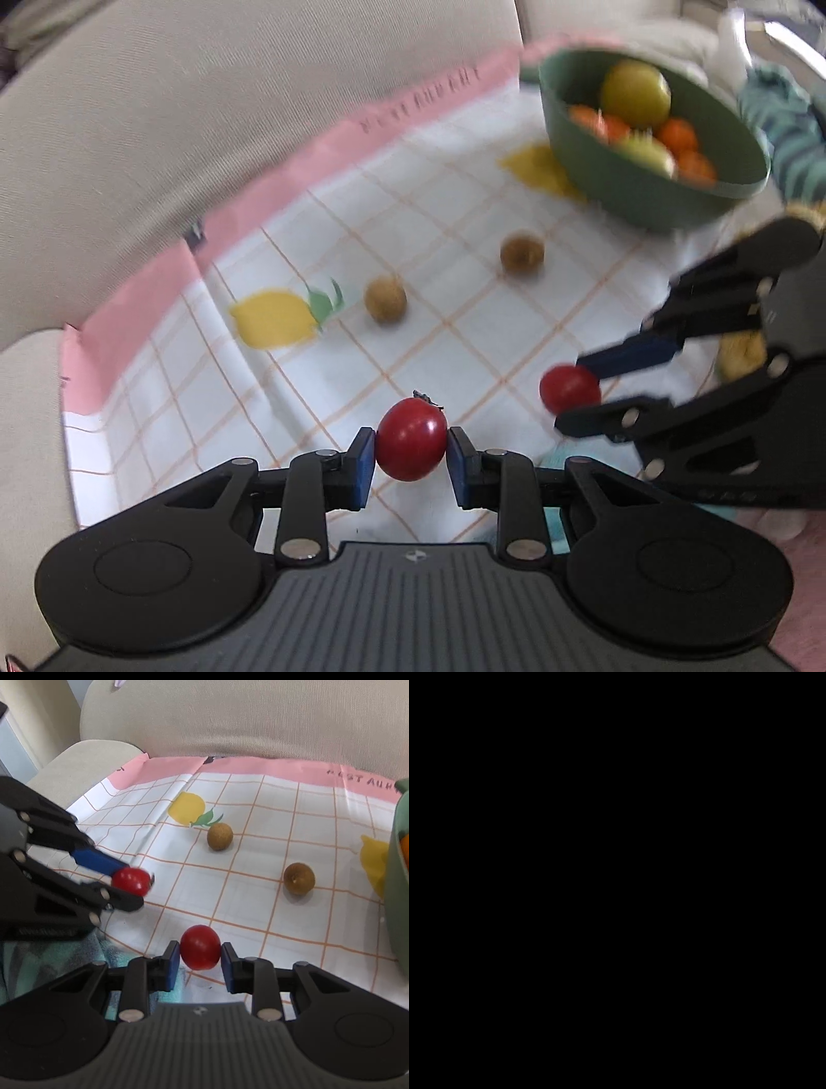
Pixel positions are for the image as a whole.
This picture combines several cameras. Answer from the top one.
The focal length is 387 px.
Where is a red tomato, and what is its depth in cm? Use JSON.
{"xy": [411, 446], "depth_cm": 13.3}
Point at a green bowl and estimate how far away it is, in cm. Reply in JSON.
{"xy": [635, 192], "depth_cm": 20.1}
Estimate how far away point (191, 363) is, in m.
0.250
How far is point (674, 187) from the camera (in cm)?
17.7
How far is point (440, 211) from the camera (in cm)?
26.8
